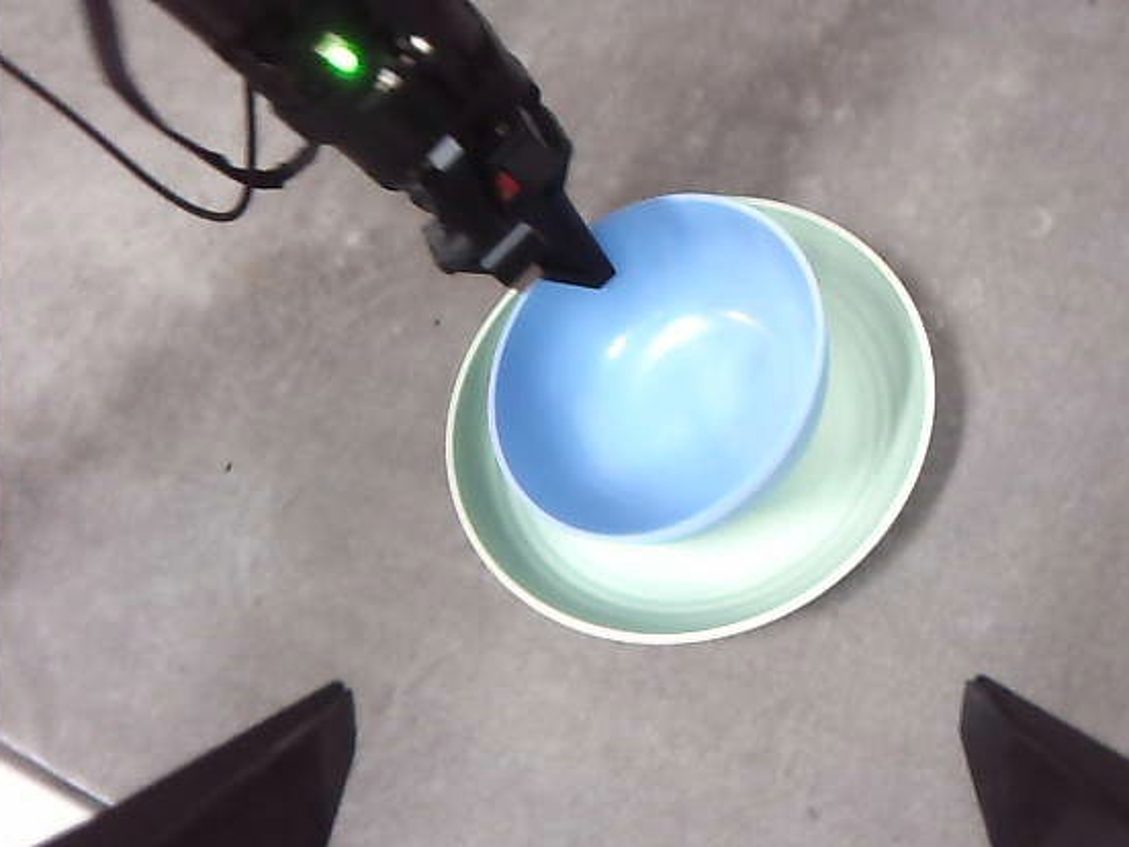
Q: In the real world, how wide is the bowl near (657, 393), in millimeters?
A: 141 mm
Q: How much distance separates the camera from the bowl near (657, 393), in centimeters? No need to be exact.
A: 39 cm
